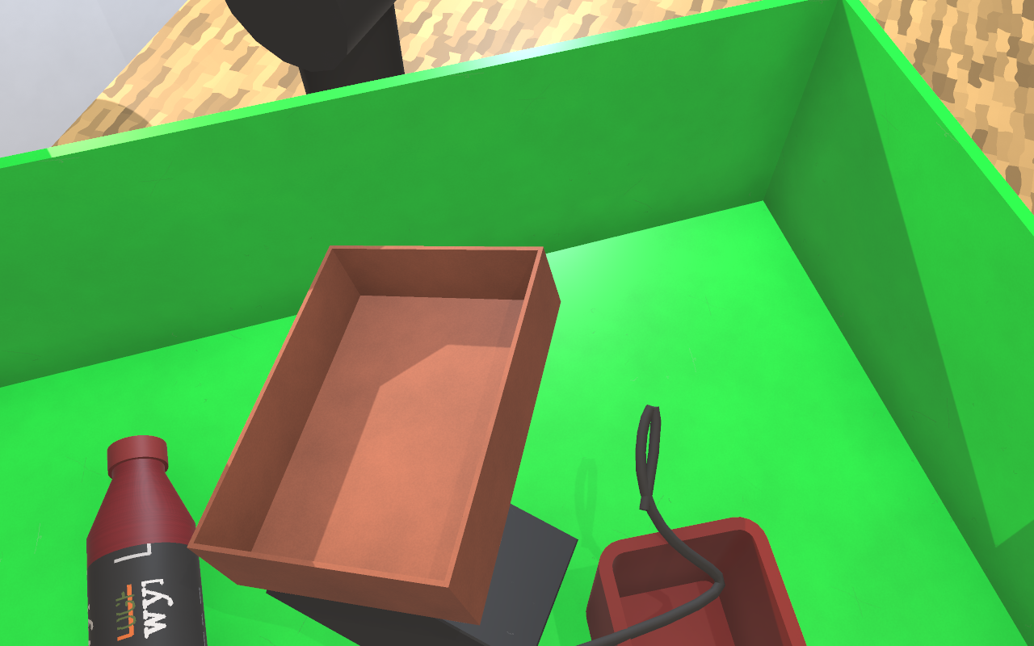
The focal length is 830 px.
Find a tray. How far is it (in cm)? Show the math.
Position in the image: (389, 431)
Endpoints: (330, 599), (418, 247)
Apparent span = √((418 - 330)² + (599 - 247)²) = 363 px
True span ≈ 16.2 cm
Depth = focal length · true span / apparent span = 830 · 16.2 / 363 = 37.0 cm
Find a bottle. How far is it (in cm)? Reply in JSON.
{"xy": [143, 555], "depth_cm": 40.0}
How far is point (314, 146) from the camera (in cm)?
42.1
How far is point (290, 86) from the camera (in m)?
0.65
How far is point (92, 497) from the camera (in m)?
0.47
